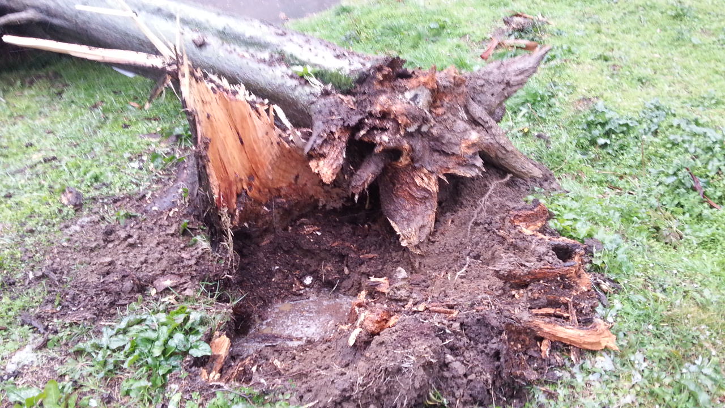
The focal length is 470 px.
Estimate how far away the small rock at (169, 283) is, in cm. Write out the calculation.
Endpoints: (154, 287), (183, 278)
Actual size ≈ 16.7 cm
Apparent size = √((183 − 154)² + (287 − 278)²) = 30 px
Depth = focal length × actual size ÷ apparent size = 470 × 16.7 ÷ 30 = 261.6 cm
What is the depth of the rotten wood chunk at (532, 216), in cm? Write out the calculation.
Endpoints: (512, 223), (548, 209)
Actual size ≈ 23.2 cm
Apparent size = √((548 − 512)² + (223 − 209)²) = 39 px
Depth = focal length × actual size ÷ apparent size = 470 × 23.2 ÷ 39 = 279.6 cm
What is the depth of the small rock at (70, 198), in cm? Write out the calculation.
Endpoints: (61, 193), (83, 204)
Actual size ≈ 16.6 cm
Apparent size = √((83 − 61)² + (204 − 193)²) = 25 px
Depth = focal length × actual size ÷ apparent size = 470 × 16.6 ÷ 25 = 312.1 cm
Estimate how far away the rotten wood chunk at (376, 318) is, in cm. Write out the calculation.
Endpoints: (381, 303), (349, 346)
Actual size ≈ 27.6 cm
Apparent size = √((381 − 349)² + (346 − 303)²) = 54 px
Depth = focal length × actual size ÷ apparent size = 470 × 27.6 ÷ 54 = 240.2 cm
